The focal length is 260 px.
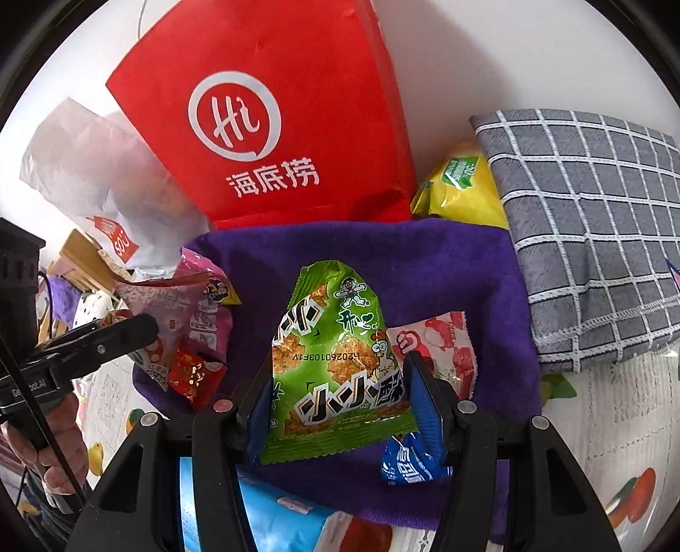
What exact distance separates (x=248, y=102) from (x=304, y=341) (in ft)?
0.540

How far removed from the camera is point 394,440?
0.438 feet

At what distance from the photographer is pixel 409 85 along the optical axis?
0.197m

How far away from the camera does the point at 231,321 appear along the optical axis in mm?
228

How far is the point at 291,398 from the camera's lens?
0.293 feet

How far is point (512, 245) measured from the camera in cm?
16.2

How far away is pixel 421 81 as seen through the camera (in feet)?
0.626

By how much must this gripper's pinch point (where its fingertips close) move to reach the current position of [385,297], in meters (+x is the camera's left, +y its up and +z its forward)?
(-0.031, 0.030, 0.080)

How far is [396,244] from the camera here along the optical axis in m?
0.212

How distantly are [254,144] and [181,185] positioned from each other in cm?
11.7

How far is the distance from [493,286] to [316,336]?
0.133 metres

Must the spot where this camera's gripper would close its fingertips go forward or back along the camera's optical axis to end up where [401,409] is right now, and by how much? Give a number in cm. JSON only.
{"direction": "back", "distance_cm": 3.1}

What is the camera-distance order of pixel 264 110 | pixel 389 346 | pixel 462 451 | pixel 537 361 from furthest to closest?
pixel 264 110 > pixel 537 361 > pixel 389 346 > pixel 462 451

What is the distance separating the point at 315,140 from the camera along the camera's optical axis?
0.541 feet

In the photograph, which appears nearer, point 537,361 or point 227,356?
point 537,361

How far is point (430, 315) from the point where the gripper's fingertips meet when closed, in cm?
8.8

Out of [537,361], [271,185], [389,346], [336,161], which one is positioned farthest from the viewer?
[271,185]

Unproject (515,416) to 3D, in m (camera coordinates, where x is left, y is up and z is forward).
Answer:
(-0.092, -0.069, 0.107)

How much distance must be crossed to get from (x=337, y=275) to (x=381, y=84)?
12.7 centimetres

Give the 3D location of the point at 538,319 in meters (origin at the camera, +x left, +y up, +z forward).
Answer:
(-0.126, -0.020, 0.136)

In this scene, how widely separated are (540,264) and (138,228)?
403 mm

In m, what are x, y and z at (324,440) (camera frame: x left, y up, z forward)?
(0.008, -0.058, 0.087)

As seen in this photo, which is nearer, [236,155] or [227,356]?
[236,155]

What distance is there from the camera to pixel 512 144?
6.52 inches

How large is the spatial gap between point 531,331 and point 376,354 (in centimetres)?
11.9

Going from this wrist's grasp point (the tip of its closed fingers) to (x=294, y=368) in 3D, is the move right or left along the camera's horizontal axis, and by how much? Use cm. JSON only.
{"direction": "left", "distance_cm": 2.0}

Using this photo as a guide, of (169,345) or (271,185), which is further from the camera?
(271,185)
